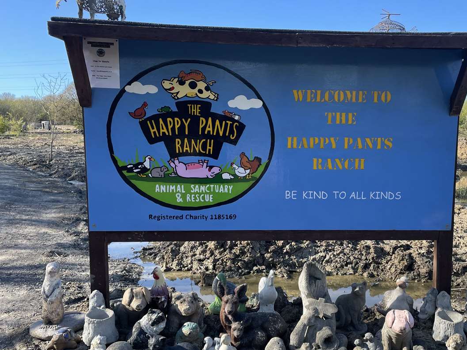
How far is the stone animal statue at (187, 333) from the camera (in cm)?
424.6
